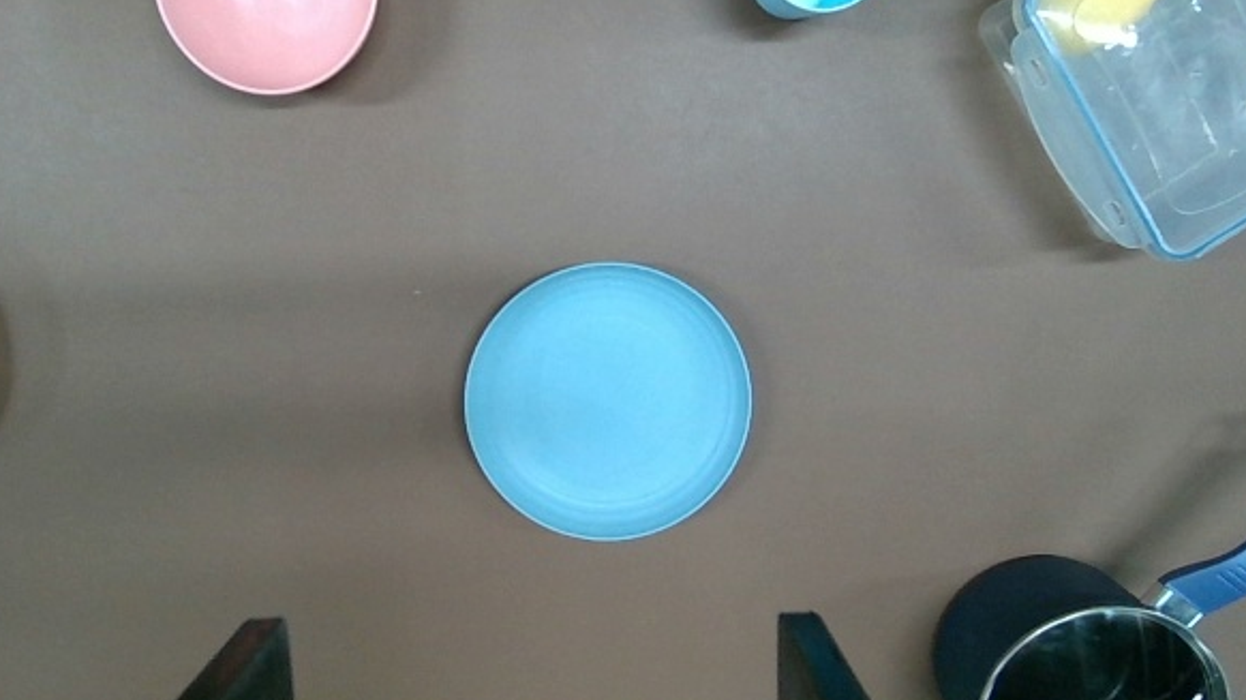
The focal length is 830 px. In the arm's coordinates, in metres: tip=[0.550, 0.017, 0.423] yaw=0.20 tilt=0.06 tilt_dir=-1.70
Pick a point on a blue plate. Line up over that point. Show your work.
Blue plate: at (609, 397)
Going straight down, the gripper lands at: (581, 306)
Error right in the image ≈ 0.018 m
Error up in the image ≈ -0.067 m
Image right, in the arm's axes = (cos(yaw), sin(yaw)) = (cos(0.20), sin(0.20)) = (0.980, 0.199)
Image up, in the arm's axes = (-sin(yaw), cos(yaw)) = (-0.199, 0.980)
Move = error right × image right + error up × image up = 0.018 × (0.980, 0.199) + (-0.067) × (-0.199, 0.980) = (0.031, -0.062) m
Goal = tip + move = (0.550, 0.017) + (0.031, -0.062) = (0.581, -0.045) m
Length of the move = √(0.031² + (-0.062)²) = 0.069 m
Already lined up (within 0.02 m)? 0.069 ≥ 0.02, so no
